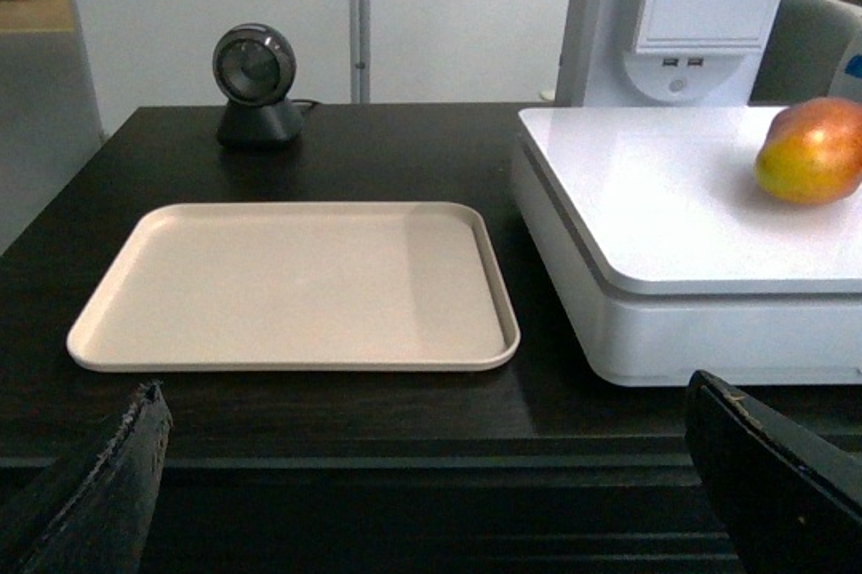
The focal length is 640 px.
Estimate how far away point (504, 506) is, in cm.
37.3
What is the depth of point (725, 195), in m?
0.42
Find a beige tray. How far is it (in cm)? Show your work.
Position in the image: (227, 287)
Edge pixels: (96, 288), (504, 286)
Size in pixels = sqrt((504 - 96)**2 + (288 - 286)**2) = 408 px
True size ~ 30.3 cm
Distance = focal length * true size / size in pixels = 640 * 30.3 / 408 = 47.5 cm
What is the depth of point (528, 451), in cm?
36.6
